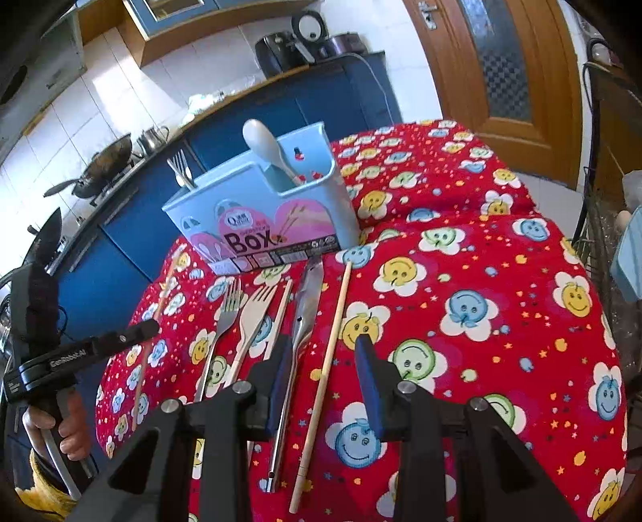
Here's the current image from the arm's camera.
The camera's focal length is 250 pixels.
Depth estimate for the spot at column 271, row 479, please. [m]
Approximately 0.108 m.
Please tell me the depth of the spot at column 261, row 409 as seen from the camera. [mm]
Approximately 72 mm.
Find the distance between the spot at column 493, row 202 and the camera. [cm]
Approximately 20.1 cm.
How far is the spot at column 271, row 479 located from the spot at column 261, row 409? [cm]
Approximately 8.4 cm.
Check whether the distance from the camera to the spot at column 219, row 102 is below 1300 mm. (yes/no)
Yes.
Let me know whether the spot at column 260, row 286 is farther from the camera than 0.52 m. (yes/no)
No.
